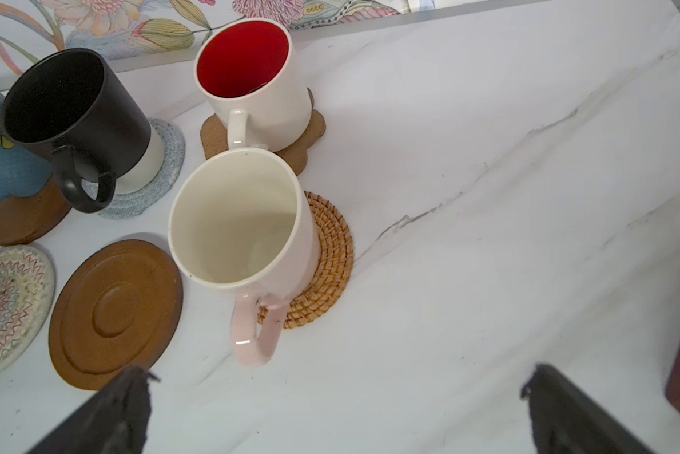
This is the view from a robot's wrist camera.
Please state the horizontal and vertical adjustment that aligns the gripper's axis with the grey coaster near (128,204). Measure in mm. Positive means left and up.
[198, -99]
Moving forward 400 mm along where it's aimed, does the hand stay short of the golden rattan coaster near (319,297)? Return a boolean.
False
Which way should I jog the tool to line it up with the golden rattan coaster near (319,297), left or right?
left
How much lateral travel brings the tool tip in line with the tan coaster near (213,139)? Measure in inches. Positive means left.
4.9
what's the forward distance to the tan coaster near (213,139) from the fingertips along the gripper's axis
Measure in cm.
29.2
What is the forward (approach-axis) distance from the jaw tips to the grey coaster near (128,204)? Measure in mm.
248
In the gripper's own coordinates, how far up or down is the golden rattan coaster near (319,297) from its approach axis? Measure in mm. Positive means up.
-123
